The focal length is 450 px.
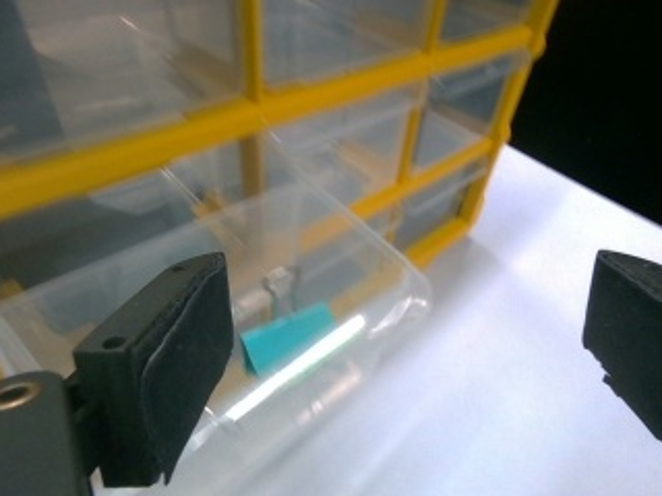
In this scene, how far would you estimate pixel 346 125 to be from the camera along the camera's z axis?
0.24m

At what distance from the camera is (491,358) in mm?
365

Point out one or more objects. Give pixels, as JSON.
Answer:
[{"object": "teal binder clip", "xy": [284, 335]}]

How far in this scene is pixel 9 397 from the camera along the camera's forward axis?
2.56 inches

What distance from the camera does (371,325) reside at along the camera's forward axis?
0.481ft

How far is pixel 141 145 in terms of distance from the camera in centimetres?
17.1

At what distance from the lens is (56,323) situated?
0.501 feet

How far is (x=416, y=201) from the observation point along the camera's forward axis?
34.6 centimetres

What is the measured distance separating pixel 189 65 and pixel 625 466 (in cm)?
37.6

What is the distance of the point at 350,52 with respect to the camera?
0.23 m

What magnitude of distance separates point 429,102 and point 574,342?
252 millimetres

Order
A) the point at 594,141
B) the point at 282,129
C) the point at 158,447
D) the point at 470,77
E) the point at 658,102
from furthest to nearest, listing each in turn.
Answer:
the point at 594,141, the point at 658,102, the point at 470,77, the point at 282,129, the point at 158,447

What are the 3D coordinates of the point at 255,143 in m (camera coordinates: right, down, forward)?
(-0.034, -0.048, 0.211)

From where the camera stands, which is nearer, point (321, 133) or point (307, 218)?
point (307, 218)

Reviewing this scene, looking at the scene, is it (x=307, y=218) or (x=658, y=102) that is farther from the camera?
(x=658, y=102)

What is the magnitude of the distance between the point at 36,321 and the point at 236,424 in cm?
7.6

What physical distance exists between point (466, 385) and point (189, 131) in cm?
27.8

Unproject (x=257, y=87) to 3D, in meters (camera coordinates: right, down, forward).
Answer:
(-0.031, -0.068, 0.193)
